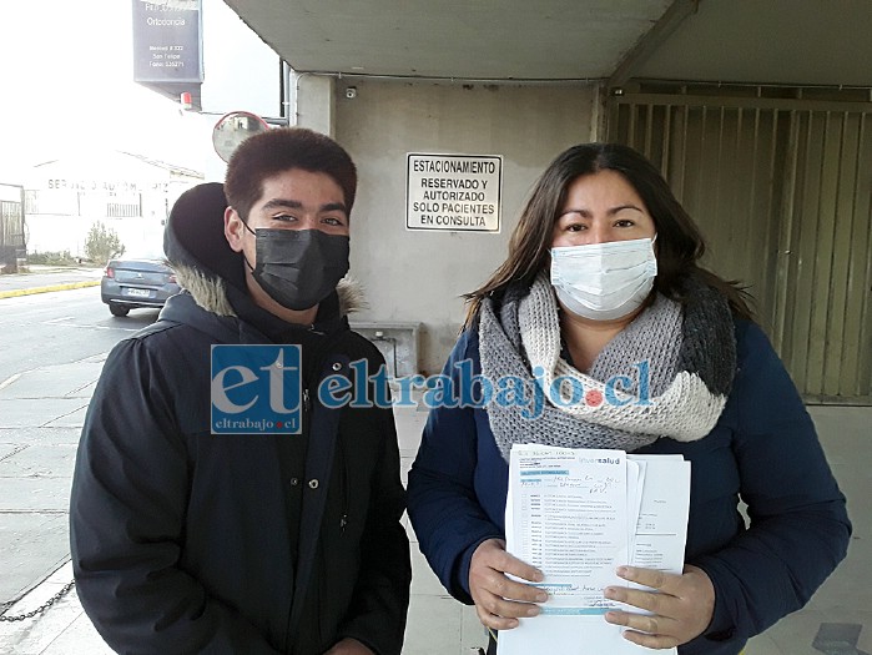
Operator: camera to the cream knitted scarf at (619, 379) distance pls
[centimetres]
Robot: 136.5
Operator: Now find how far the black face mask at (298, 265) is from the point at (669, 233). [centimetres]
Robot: 53.6
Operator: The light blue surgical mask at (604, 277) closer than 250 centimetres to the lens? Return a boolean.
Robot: true
